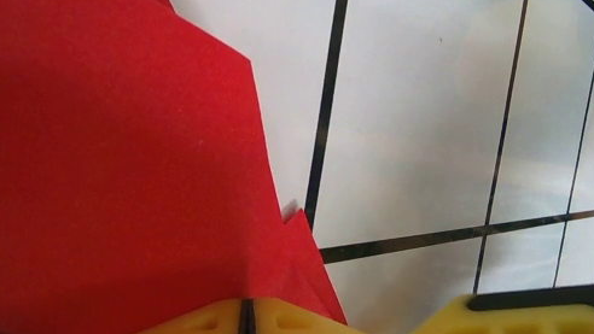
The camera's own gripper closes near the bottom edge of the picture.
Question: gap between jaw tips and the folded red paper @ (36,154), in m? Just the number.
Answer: 0.053

